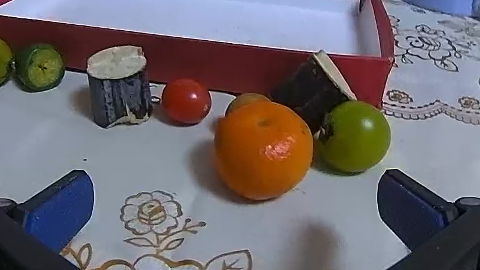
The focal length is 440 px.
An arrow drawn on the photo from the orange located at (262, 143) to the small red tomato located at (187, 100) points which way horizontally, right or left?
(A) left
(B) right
A
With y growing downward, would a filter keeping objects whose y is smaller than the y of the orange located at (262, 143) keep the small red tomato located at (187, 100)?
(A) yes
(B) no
A
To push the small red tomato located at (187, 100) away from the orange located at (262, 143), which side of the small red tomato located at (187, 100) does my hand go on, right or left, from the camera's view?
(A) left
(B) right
B
